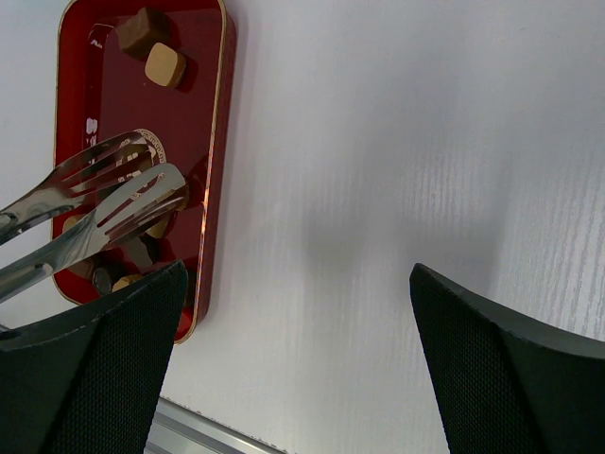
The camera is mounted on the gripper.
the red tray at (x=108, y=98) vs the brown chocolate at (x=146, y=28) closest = The brown chocolate.
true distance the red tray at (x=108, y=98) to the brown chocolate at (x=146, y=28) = 7.2 centimetres.
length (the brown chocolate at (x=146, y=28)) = 3.9 centimetres.
